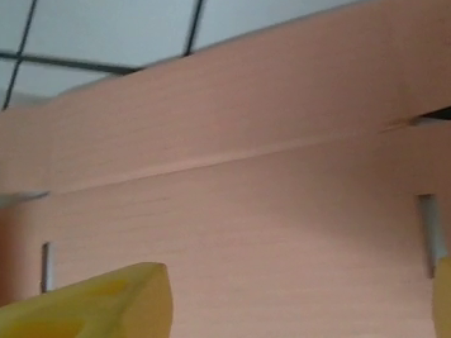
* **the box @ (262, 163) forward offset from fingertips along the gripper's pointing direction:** 6.2 cm
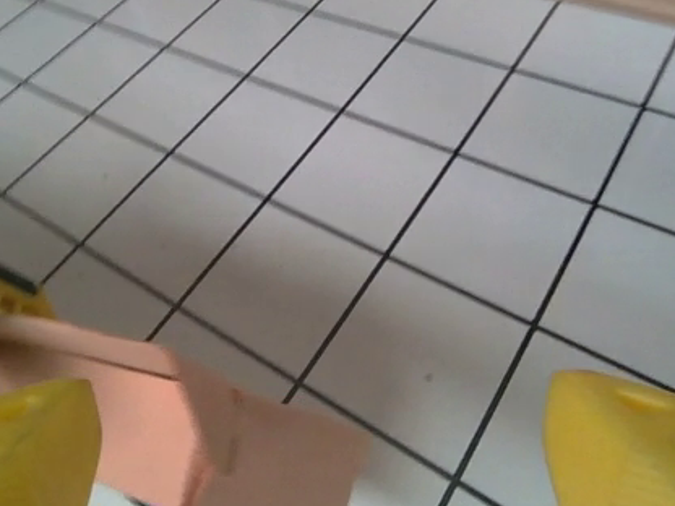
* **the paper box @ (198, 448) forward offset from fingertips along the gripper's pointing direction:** 7.2 cm
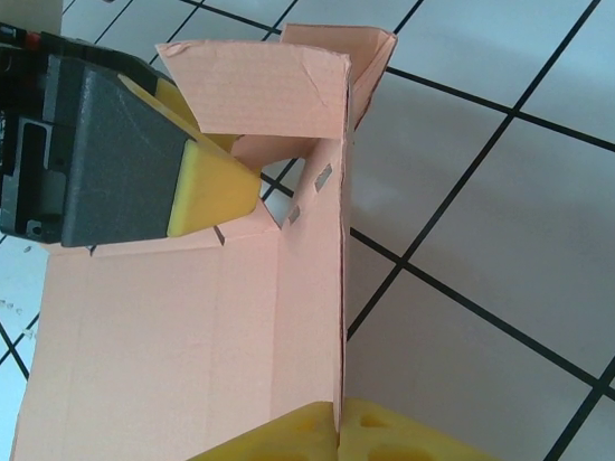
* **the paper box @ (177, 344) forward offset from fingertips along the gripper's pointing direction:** 11.7 cm
